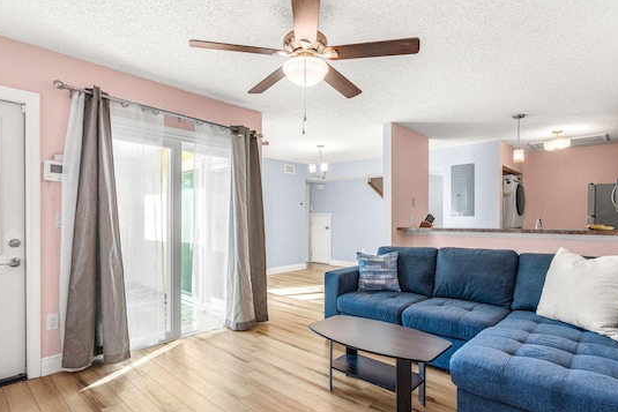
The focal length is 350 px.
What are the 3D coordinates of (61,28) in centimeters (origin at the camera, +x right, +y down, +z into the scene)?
(-170, -122, 247)

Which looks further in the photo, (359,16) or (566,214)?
(566,214)

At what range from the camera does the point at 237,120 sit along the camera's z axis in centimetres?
408

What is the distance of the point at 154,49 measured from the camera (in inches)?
108

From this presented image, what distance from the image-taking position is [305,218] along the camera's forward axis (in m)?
7.99

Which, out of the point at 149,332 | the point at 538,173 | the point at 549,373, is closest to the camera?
the point at 549,373

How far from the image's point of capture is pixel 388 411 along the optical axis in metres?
2.11

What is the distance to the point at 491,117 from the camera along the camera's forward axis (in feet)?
14.5

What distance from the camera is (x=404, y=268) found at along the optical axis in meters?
3.51

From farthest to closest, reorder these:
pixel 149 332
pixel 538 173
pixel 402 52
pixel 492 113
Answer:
pixel 538 173 > pixel 492 113 > pixel 149 332 > pixel 402 52

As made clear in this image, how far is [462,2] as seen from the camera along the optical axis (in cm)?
212

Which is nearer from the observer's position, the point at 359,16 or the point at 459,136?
the point at 359,16

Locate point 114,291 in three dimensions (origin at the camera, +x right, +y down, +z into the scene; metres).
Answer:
(-1.58, 0.70, 2.85)

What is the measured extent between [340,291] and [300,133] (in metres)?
2.72

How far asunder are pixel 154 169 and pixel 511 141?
5495 millimetres

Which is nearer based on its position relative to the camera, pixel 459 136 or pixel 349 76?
pixel 349 76

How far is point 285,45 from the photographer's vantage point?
82.5 inches

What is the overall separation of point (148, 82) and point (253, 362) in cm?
273

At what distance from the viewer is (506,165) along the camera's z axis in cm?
595

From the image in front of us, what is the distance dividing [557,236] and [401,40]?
3041 mm

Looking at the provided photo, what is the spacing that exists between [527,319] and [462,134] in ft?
11.7

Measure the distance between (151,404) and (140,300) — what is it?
1.11 meters

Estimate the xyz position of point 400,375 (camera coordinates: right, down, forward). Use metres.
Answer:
(0.55, 1.02, 2.03)
